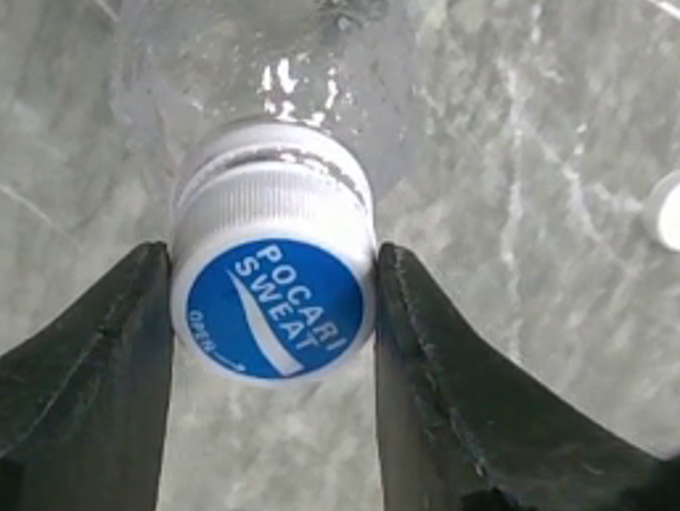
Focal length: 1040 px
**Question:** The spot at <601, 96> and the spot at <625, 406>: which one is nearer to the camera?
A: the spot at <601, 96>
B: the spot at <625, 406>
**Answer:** A

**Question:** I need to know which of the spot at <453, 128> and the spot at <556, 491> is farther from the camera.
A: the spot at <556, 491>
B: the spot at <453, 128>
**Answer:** B

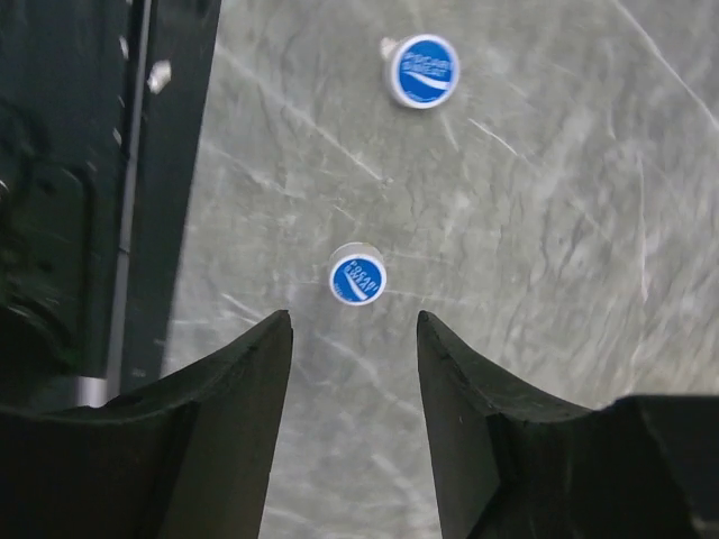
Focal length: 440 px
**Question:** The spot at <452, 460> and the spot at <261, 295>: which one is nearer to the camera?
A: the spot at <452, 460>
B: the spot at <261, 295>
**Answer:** A

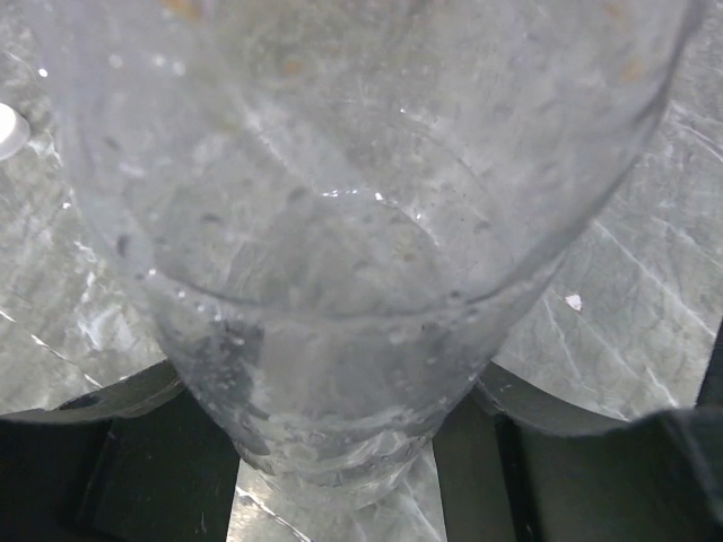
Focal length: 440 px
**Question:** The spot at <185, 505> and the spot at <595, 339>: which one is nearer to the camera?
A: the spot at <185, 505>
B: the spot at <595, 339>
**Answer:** A

